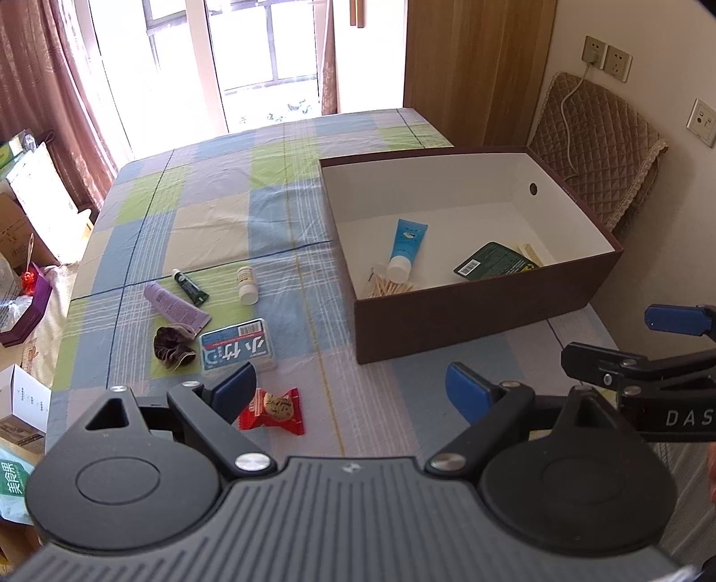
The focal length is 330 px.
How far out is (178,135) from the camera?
1673 millimetres

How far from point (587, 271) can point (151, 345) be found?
555 mm

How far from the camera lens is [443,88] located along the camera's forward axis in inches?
31.26

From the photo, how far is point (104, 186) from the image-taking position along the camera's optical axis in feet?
4.345

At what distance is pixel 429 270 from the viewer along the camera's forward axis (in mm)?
452

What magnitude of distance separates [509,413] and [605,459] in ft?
0.105

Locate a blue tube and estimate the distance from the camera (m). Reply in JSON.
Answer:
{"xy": [406, 244], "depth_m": 0.447}

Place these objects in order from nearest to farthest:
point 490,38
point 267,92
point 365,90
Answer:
point 490,38 → point 365,90 → point 267,92

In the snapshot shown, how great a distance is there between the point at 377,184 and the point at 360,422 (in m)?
0.327

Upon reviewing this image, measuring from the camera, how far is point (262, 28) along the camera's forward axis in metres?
2.328

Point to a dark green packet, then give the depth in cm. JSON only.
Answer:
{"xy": [495, 262], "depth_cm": 41.0}

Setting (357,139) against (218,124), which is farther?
(218,124)

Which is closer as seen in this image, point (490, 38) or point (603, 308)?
point (490, 38)

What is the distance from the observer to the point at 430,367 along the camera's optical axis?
36.3 centimetres

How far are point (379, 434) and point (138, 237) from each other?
1.718 feet

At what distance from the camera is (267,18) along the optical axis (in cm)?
226.0

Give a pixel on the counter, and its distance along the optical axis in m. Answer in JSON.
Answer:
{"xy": [287, 211], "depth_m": 0.544}

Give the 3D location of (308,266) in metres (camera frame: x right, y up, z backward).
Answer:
(-0.059, 0.027, -0.464)

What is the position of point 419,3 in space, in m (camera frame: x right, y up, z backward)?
(0.168, 0.690, -0.584)

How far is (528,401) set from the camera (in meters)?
0.082
